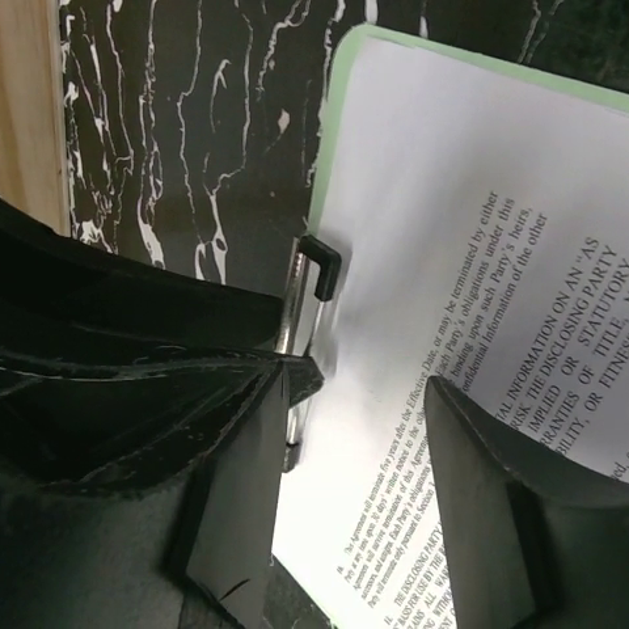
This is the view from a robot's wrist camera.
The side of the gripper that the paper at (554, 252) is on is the right.
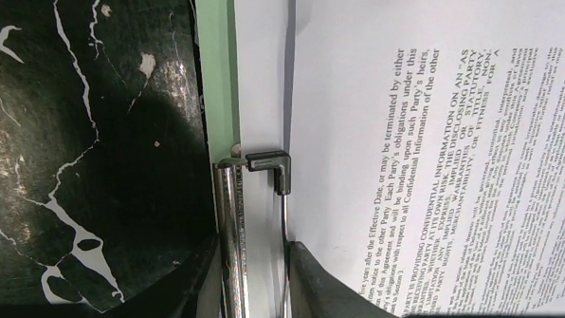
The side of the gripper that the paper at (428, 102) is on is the right.
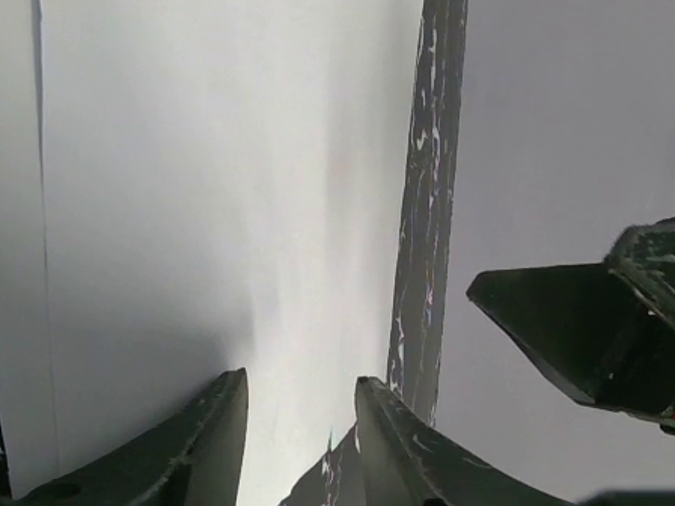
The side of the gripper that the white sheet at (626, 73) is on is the right.
